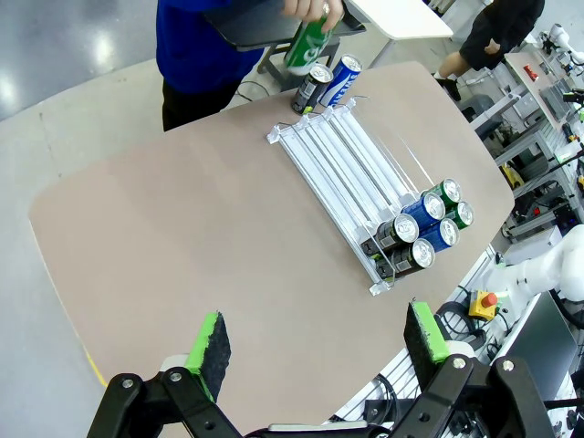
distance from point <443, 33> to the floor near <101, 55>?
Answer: 1851 millimetres
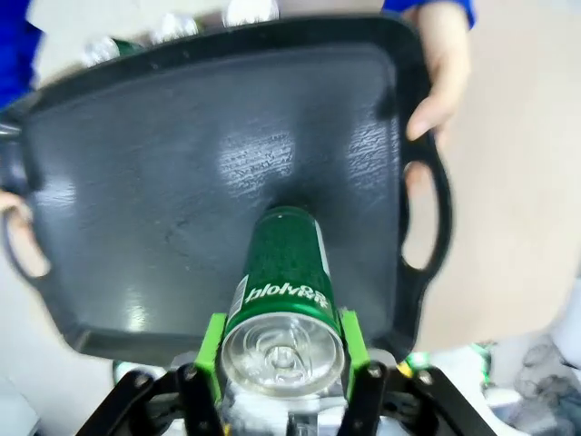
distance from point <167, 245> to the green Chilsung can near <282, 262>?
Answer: 221 millimetres
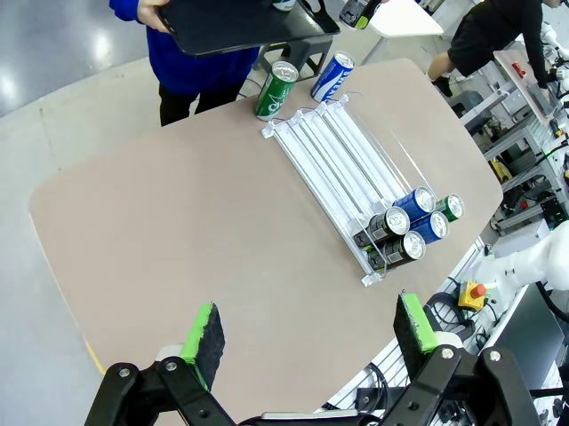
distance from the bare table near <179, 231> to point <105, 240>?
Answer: 129 millimetres
